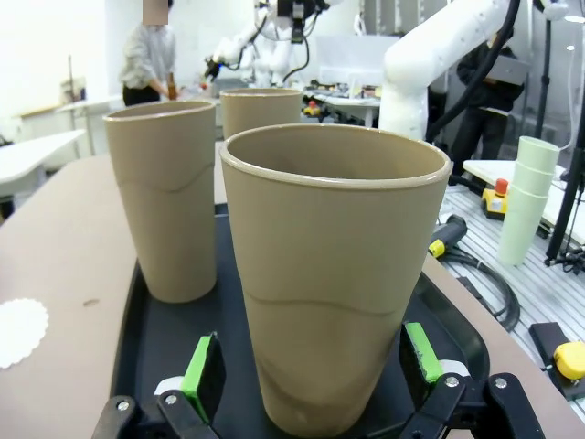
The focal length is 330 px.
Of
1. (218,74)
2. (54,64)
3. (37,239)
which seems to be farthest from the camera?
(54,64)

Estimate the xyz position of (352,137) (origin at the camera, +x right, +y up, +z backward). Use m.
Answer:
(0.029, 0.042, -0.155)

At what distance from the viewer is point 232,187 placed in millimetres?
103

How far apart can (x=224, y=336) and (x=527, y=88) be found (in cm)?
330.3

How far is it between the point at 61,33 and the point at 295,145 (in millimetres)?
5052

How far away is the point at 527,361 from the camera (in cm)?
20.2

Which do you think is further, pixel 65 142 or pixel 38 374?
pixel 65 142

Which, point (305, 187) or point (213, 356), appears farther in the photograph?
point (213, 356)

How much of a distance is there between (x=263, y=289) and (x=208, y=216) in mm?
158

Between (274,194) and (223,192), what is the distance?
42.3 centimetres

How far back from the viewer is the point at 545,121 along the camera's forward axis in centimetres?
219.3

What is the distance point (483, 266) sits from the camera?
55.8 cm

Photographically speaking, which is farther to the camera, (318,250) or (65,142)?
(65,142)

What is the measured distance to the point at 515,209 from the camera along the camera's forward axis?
1.757ft

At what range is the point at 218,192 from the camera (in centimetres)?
49.8

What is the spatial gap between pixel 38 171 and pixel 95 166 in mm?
418

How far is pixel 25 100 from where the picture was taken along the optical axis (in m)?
3.42

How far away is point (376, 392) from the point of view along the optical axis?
7.70 inches

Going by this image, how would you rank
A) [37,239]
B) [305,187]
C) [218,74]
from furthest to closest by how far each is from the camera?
[218,74] > [37,239] > [305,187]

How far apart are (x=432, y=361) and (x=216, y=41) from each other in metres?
5.17

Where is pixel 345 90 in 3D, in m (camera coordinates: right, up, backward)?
(0.360, 0.919, -2.132)

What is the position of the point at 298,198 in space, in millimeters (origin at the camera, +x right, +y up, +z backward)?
(2, 7, -88)

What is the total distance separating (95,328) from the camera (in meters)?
0.24
